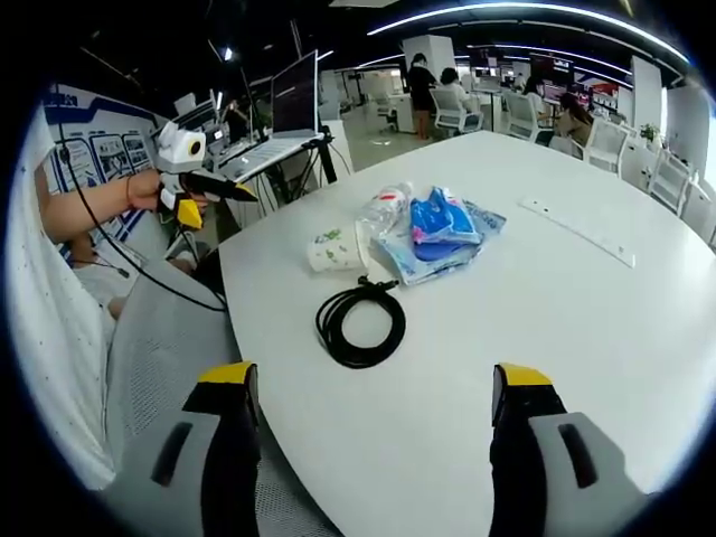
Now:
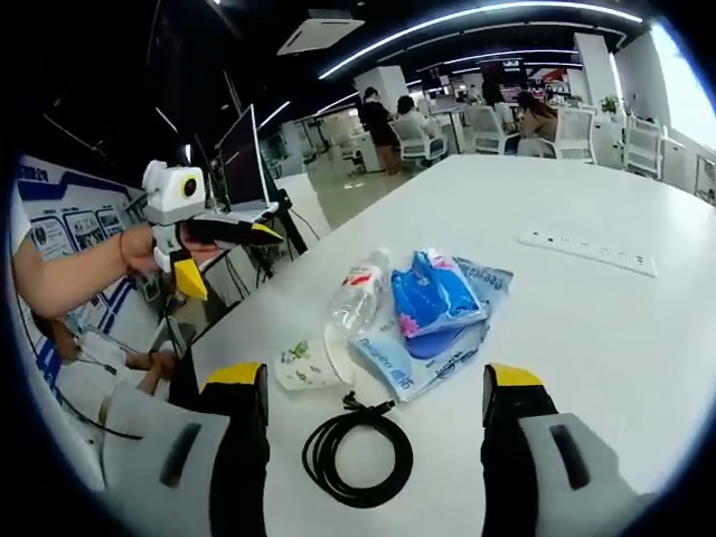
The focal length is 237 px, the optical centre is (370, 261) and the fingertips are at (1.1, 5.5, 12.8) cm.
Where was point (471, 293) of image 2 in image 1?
[471, 224]
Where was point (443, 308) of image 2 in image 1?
[448, 224]
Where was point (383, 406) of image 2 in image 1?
[389, 284]
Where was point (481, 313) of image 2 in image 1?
[475, 237]
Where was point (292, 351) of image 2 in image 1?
[326, 235]
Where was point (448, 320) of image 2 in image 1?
[449, 234]
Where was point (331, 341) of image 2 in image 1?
[360, 230]
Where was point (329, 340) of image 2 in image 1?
[358, 231]
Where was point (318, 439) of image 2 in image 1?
[332, 306]
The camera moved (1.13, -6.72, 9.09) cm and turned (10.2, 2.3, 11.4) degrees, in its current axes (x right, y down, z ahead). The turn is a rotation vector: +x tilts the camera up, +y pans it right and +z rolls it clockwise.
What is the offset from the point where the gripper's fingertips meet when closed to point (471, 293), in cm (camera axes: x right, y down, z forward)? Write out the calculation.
Same point in image 1: (471, 224)
Lens distortion: too large to triangulate
Depth ≈ 27.7 cm
Right of the camera ≈ 12.8 cm
Down from the camera ≈ 4.1 cm
Offset = (right, down, depth) - fingertips = (12.8, 4.1, 27.7) - (1.1, 5.5, 12.8) = (11.7, -1.4, 14.9) cm
Between the fingers? no
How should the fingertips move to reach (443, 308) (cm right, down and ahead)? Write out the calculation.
Same point in image 1: (448, 224)
Lens distortion: too large to triangulate
Depth ≈ 25.3 cm
Right of the camera ≈ 8.2 cm
Down from the camera ≈ 5.3 cm
Offset = (right, down, depth) - fingertips = (8.2, 5.3, 25.3) - (1.1, 5.5, 12.8) = (7.1, -0.2, 12.5) cm
Between the fingers? no
